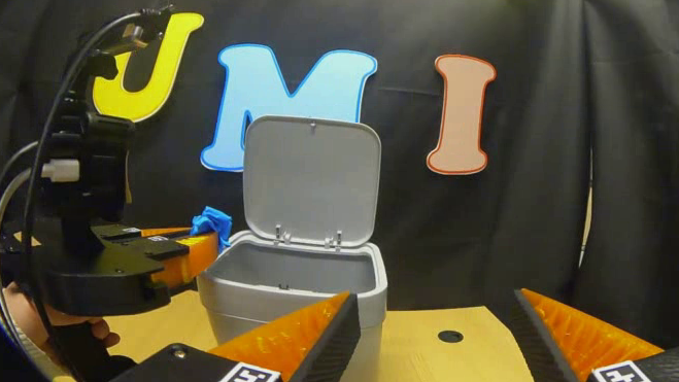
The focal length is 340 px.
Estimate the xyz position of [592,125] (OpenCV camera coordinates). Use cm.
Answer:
(62.4, -17.9, 62.1)

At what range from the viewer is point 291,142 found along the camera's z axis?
0.460m

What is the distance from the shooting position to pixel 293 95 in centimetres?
66.5

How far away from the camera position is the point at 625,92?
51.5 cm

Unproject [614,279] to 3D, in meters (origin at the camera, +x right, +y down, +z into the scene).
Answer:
(0.631, 0.275, 0.558)

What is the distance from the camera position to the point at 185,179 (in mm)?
705

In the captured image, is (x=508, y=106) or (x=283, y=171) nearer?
(x=283, y=171)

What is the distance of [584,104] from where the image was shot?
2.062 ft

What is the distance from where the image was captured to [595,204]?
0.624 meters

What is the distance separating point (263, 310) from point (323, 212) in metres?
0.205

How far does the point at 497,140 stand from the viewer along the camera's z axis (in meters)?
0.716

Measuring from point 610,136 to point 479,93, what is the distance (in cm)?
35.5

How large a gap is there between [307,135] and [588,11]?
869 mm

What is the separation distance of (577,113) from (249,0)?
893 millimetres

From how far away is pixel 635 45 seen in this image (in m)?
0.462

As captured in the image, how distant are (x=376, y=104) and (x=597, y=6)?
71.3cm

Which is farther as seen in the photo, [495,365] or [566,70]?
[566,70]

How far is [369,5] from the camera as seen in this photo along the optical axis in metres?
0.661

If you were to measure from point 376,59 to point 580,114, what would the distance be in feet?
1.774

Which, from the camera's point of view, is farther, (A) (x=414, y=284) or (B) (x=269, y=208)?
(A) (x=414, y=284)

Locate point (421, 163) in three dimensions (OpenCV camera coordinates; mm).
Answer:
(184, -70, 715)
